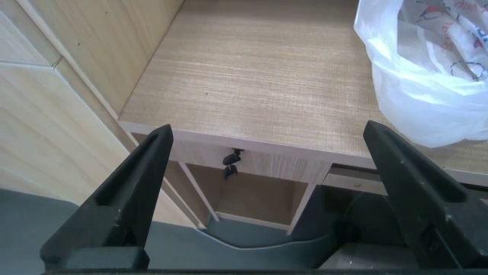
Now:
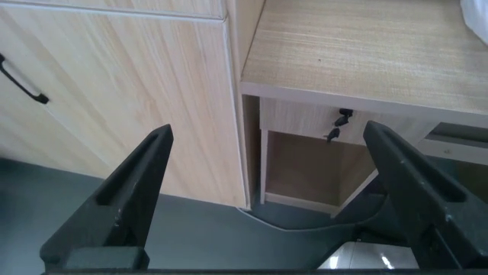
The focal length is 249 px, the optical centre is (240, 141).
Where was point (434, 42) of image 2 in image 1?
[333, 71]
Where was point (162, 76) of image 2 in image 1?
[35, 114]
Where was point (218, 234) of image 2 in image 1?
[170, 254]
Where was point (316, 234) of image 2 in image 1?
[270, 252]
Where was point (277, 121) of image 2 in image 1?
[181, 155]
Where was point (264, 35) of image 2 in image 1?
[157, 65]
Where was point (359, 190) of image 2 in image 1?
[299, 213]
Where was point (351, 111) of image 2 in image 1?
[238, 149]
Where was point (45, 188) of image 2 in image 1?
[0, 206]
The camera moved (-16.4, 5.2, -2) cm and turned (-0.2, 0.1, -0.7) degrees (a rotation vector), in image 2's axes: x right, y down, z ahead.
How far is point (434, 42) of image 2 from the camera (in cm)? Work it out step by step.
Match in image 1: (333, 71)
Lens distortion: too large to triangulate
Depth by eye ≈ 37.4 cm
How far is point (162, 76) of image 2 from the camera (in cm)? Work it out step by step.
Match in image 1: (35, 114)
Lens distortion: small
With the camera's turn undone = (35, 114) rotated by (0.2, -0.1, 0.7) degrees = (35, 111)
Disparity in x = 35 − 162 = -127 px
Pixels from centre = 35 − 240 = -205 px
Depth = (focal length × move right − pixels from centre × move ahead) ÷ disparity = (249 × (-16.4) − (-205) × (-2)) ÷ (-127) = (-4083.6 − 410) ÷ (-127) = -4493.6 ÷ (-127) = 35.4 cm
